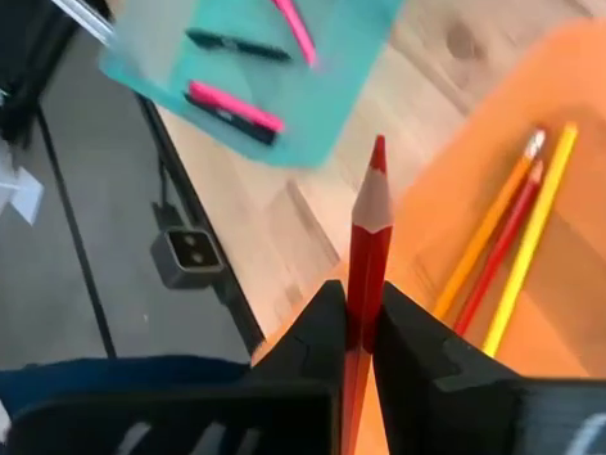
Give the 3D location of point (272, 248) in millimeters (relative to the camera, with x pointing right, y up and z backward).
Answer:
(-24, -18, -349)

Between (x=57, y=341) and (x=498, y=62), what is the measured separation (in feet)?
8.849

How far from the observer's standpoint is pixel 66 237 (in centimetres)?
243.9

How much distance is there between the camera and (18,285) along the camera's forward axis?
2.746 meters

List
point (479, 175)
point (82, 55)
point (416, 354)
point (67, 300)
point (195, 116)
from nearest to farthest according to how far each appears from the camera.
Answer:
point (416, 354), point (479, 175), point (195, 116), point (82, 55), point (67, 300)

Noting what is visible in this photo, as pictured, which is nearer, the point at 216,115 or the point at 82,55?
the point at 216,115

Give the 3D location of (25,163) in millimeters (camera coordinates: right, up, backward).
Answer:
(-1865, 428, -2854)

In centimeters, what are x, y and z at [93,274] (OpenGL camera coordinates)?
(-109.2, -24.4, -220.6)

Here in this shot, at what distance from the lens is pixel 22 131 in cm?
68.5

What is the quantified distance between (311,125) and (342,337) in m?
0.266

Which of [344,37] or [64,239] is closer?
[344,37]

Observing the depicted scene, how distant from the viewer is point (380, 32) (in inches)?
11.81

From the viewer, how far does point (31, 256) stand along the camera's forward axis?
268.7cm

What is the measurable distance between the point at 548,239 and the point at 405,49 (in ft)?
0.533

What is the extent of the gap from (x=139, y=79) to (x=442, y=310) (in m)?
0.363

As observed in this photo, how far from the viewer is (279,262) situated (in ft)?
1.124

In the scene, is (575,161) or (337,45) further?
(337,45)

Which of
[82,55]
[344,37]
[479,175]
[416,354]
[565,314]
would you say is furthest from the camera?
[82,55]

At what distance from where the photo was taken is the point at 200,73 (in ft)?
1.382

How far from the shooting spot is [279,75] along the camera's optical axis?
0.359m

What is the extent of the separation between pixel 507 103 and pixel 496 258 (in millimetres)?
95

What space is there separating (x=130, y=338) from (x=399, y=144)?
1970mm

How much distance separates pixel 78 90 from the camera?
60.7 cm
